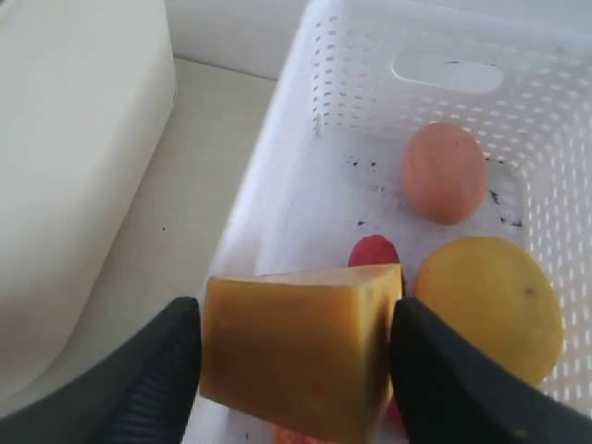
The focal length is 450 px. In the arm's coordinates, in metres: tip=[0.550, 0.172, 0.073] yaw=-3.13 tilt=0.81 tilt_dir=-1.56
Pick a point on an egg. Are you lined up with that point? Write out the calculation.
Egg: at (445, 166)
Going straight down, the gripper lands at: (300, 332)
Gap right in the image ≈ 0.075 m
Gap up in the image ≈ 0.095 m
Image right, in the arm's axes = (cos(yaw), sin(yaw)) = (cos(-3.13), sin(-3.13)) = (-1.000, -0.012)
Image up, in the arm's axes = (-sin(yaw), cos(yaw)) = (0.012, -1.000)
Move = gap right × image right + gap up × image up = 0.075 × (-1.000, -0.012) + 0.095 × (0.012, -1.000) = (-0.074, -0.096) m
Target = tip + move = (0.550, 0.172) + (-0.074, -0.096) = (0.476, 0.076) m
Distance to move = √((-0.074)² + (-0.096)²) = 0.121 m
Lined up (within 0.02 m)? 0.121 ≥ 0.02, so no
